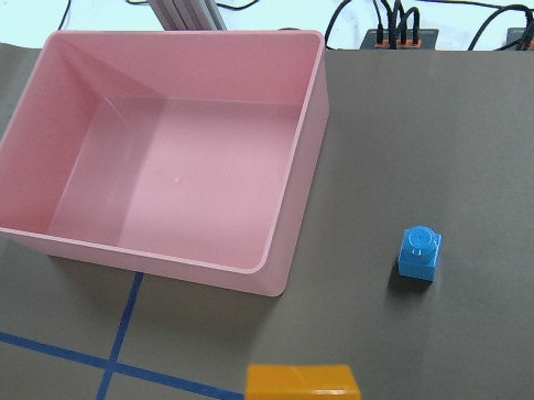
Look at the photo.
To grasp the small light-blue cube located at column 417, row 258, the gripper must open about 3 centimetres.
